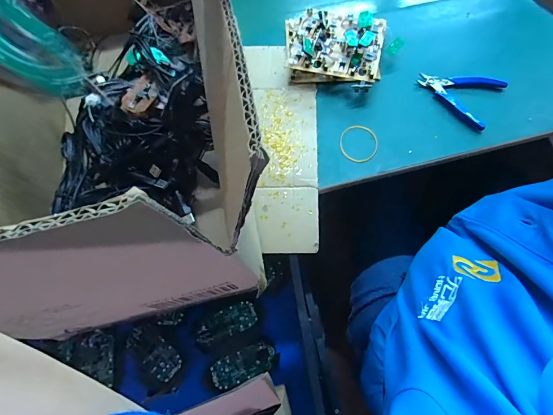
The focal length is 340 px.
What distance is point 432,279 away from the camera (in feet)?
0.66

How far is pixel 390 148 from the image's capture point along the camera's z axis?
0.47m

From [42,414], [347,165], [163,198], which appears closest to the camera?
[42,414]

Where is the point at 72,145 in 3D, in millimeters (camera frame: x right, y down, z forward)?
(-283, -88, 503)

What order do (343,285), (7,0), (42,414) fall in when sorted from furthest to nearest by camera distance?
(343,285), (7,0), (42,414)

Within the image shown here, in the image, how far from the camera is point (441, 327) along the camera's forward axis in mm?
165

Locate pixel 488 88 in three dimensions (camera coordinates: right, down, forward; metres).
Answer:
(0.330, -0.185, 0.492)

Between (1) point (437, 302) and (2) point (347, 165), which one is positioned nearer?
(1) point (437, 302)

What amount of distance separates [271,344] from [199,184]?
28.7 cm

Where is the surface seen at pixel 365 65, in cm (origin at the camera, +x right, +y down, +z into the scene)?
(13.6, -21.4, 49.8)

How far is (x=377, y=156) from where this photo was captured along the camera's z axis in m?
0.47

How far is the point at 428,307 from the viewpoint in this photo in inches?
7.29

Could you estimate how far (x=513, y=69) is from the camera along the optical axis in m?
0.52

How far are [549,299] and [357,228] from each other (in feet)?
2.32

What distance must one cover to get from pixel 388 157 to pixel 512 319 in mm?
345

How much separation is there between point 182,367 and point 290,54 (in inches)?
20.28

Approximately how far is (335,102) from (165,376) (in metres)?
0.50

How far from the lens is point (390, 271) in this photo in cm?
57.7

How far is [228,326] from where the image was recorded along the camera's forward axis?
56.0 centimetres

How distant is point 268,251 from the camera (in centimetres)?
43.6

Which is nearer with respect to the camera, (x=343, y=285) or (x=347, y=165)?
(x=347, y=165)

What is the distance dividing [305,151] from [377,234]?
0.46m

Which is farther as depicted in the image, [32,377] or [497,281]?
[497,281]
